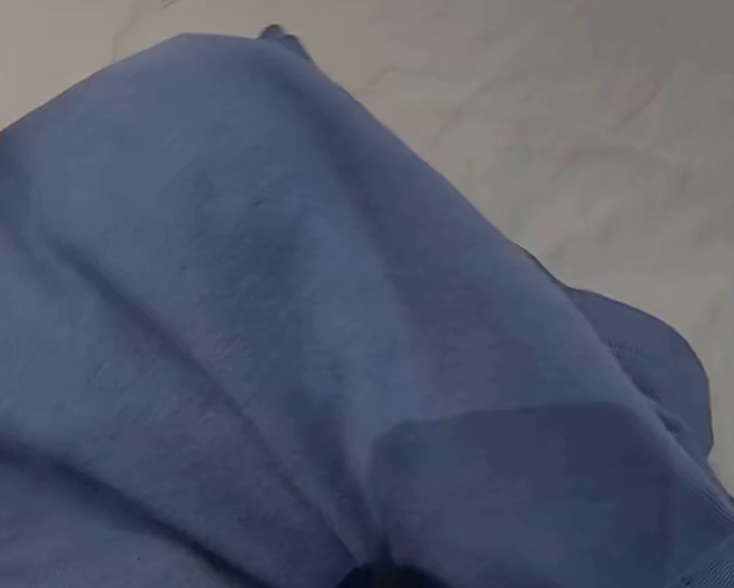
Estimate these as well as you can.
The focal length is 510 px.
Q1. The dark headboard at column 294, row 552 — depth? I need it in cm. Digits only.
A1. Not in frame

Q2. Would you say the surface at column 589, row 194 lies more than 40 centimeters from where the camera is? Return a boolean.
A2. False

Q3. I want to know how far the surface at column 599, row 116 is from the camera. I need it in cm. Digits only.
A3. 19.1

Q4. Find the distance between the shirt at column 203, row 324 and the camera. I need it in cm. Digits only.
A4. 13.2

